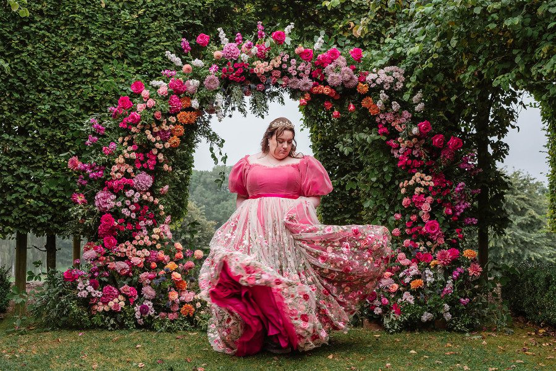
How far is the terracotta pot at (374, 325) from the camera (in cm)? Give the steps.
Opposite edges: (362, 323), (382, 328)
Real span ≈ 22.6 cm
Apparent span = √((382 - 362)² + (328 - 323)²) = 21 px
Focal length ≈ 510 px
Depth = focal length × real span / apparent span = 510 × 22.6 / 21 = 548.9 cm
